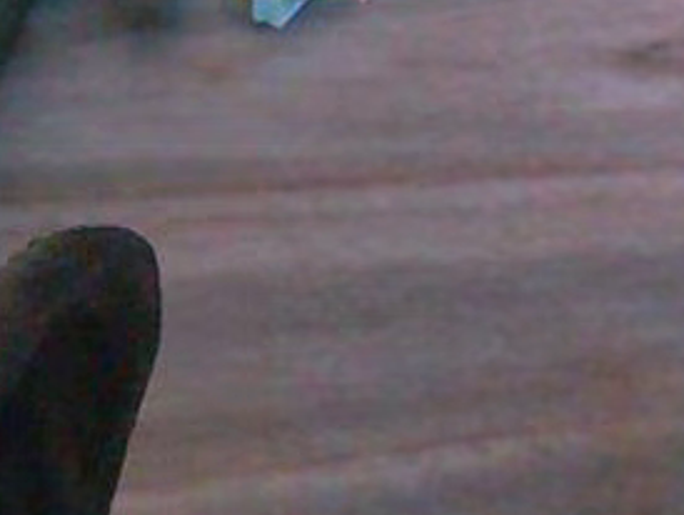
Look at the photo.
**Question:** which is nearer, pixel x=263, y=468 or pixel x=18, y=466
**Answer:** Pixel x=18, y=466

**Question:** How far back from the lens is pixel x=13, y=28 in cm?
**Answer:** About 20.1 centimeters

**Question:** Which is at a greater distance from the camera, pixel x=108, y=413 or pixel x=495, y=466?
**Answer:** Pixel x=495, y=466

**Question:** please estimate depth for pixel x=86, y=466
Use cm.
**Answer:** About 8.4 centimeters

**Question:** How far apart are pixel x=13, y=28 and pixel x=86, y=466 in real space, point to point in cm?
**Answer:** About 13.9 centimeters

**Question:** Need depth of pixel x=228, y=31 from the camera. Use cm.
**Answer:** About 20.5 centimeters

